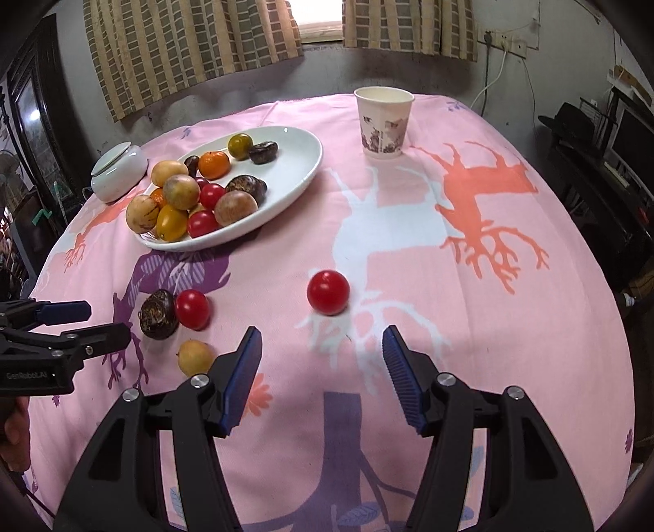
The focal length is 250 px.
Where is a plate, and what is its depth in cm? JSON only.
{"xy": [289, 174], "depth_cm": 28.8}
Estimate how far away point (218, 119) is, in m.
0.473
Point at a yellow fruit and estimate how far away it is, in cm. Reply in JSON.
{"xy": [196, 357], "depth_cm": 15.1}
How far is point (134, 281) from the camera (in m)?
0.223
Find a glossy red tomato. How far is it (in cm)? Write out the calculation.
Position in the image: (328, 290)
Opposite edges: (323, 314), (333, 270)
Size in pixels = √((333 - 323)² + (314 - 270)²) = 45 px
Actual size ≈ 3.1 cm
Depth = focal length × actual size / size in pixels = 250 × 3.1 / 45 = 17.2 cm
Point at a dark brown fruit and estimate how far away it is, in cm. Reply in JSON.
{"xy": [157, 318], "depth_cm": 17.2}
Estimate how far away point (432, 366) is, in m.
0.086
